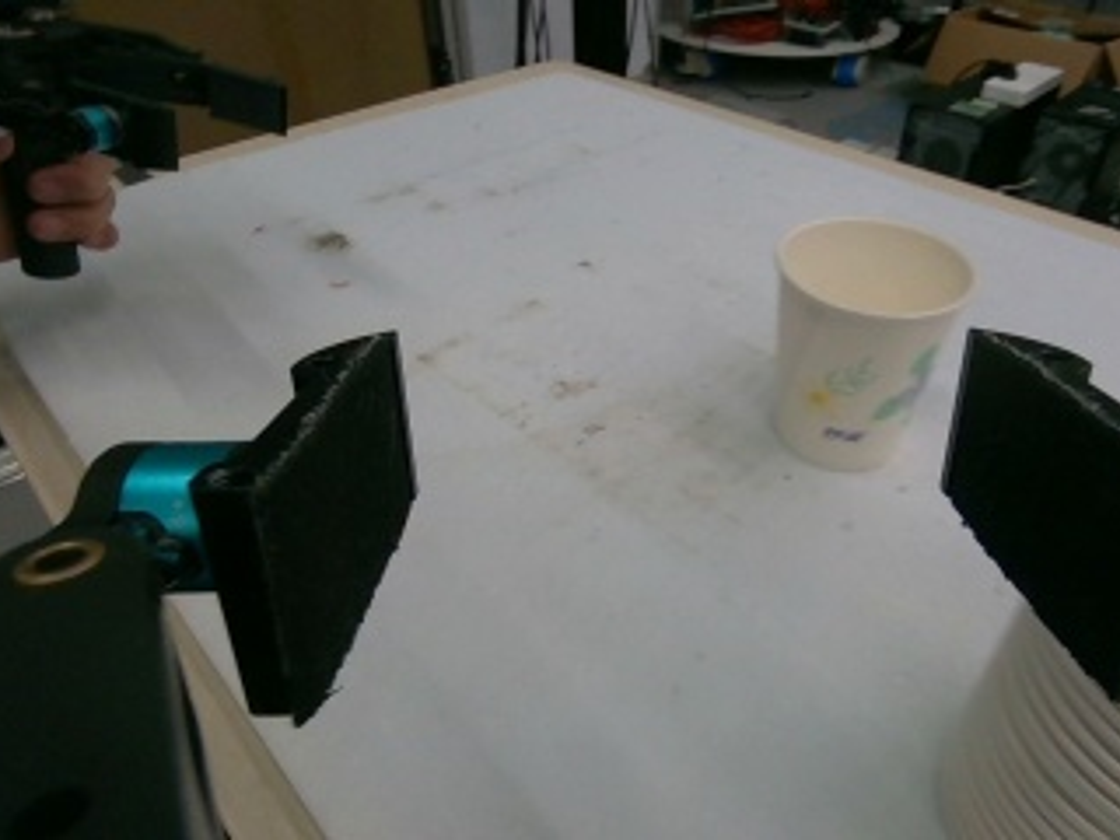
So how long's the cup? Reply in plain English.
I make the cup about 97 mm.
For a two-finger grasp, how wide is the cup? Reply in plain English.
Around 55 mm, I'd say.
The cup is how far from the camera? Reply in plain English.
It's about 306 mm away.
